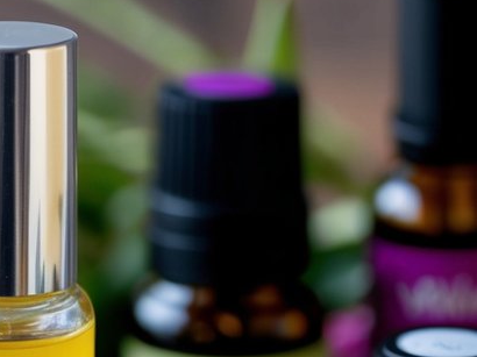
(1) Taking 20 centimetres as the threshold, is the silver metallic cap at column 5, row 159 beyond it from the camera? Return a boolean.
Solution: true
(2) How much farther than the surface at column 12, row 100 is the surface at column 205, row 121 from the camera? Answer in centimetres. Roughly is fine. Spell it out.
Solution: seven centimetres
(3) Please compute the straight-line distance between the surface at column 240, row 205 and the silver metallic cap at column 5, row 159. Answer in centimetres. Roughly is fine. Spell it out.
Solution: seven centimetres
(4) Distance from the surface at column 183, row 152 to the surface at column 12, row 100? Answer in centimetres. Roughly is fine. Spell it out.
Solution: eight centimetres
